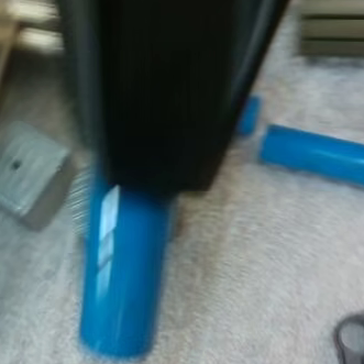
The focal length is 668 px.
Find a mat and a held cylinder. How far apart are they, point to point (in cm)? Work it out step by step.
Mat: at (288, 266), depth ≈ 31.4 cm
Held cylinder: at (122, 271), depth ≈ 13.5 cm
Gap across the image ≈ 8.3 cm
Depth gap = 31.4 - 13.5 = 17.9 cm
Straight-line distance = sqrt(gap across the image^2 + depth gap^2) = sqrt(8.3^2 + 17.9^2) = 19.7 cm
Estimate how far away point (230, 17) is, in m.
0.10
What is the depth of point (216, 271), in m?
0.32
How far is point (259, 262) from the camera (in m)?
0.32
